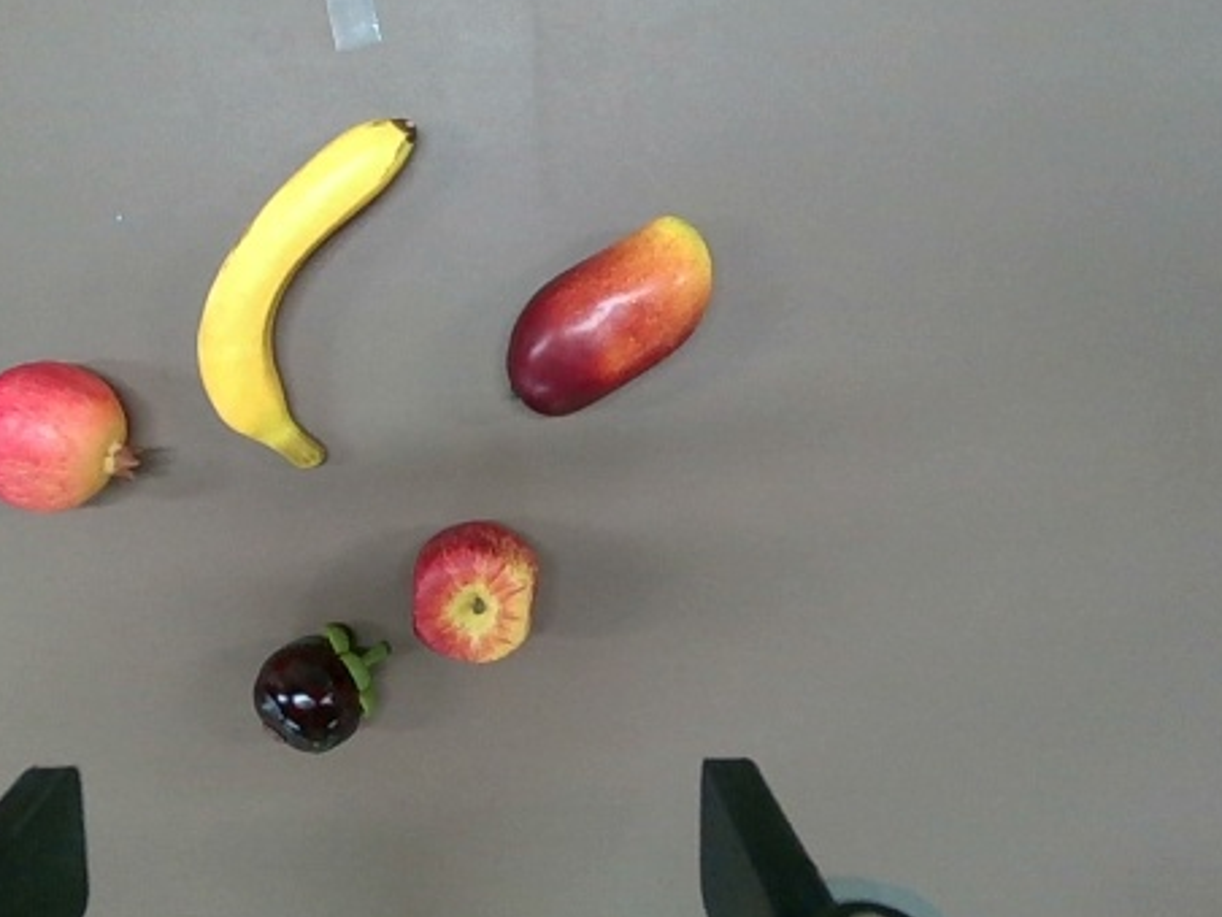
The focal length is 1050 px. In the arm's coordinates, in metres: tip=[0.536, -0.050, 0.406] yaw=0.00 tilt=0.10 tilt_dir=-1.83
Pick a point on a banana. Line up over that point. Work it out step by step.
Banana: at (274, 285)
Spot straight below the gripper: (465, 365)
Error right in the picture ~ -0.095 m
Error up in the picture ~ 0.048 m
Picture right, in the arm's axes = (cos(yaw), sin(yaw)) = (cos(0.00), sin(0.00)) = (1.000, 0.000)
Picture up, in the arm's axes = (-sin(yaw), cos(yaw)) = (0.000, 1.000)
Move = error right * picture right + error up * picture up = -0.095 * (1.000, 0.000) + 0.048 * (0.000, 1.000) = (-0.095, 0.048) m
Goal = tip + move = (0.536, -0.050) + (-0.095, 0.048) = (0.441, -0.002) m
Distance to move = sqrt((-0.095)**2 + 0.048**2) = 0.106 m
Already lined up (within 0.02 m)? 0.106 >= 0.02, so no
